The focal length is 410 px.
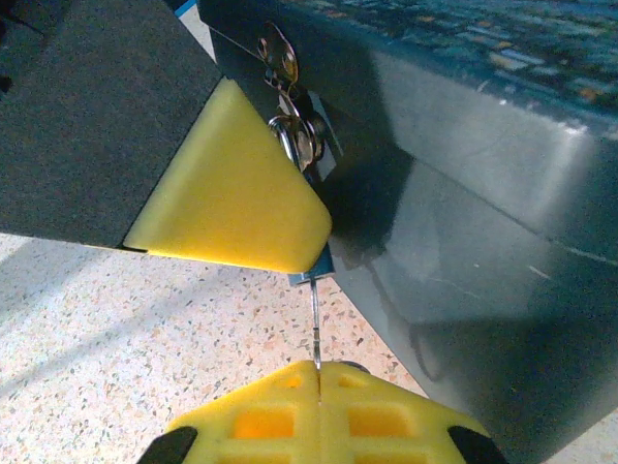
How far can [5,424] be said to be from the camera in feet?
0.76

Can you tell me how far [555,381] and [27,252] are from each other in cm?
39.8

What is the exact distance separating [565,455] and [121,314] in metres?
0.23

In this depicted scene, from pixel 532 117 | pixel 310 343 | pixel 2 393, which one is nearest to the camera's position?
pixel 532 117

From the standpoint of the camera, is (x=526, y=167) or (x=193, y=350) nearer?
(x=526, y=167)

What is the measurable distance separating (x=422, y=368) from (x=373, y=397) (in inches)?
1.71

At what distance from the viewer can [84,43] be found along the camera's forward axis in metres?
0.07

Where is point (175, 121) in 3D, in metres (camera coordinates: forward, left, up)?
(0.072, 0.024, 0.020)

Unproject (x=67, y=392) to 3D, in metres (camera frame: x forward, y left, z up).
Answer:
(0.225, 0.134, -0.089)

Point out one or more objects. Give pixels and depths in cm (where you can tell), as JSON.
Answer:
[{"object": "box", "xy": [499, 187], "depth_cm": 5.3}, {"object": "padlock", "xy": [291, 138], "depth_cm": 10.4}, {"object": "key", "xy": [315, 321]}]

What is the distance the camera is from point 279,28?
92 mm

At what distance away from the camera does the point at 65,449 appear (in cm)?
20.2

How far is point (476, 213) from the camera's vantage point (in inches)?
2.67

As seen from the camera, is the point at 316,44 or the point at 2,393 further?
the point at 2,393

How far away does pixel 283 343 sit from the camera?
18.1 cm

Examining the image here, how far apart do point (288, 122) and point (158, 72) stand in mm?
39

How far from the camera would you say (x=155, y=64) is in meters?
0.07

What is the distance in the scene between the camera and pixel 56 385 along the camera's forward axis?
0.23m
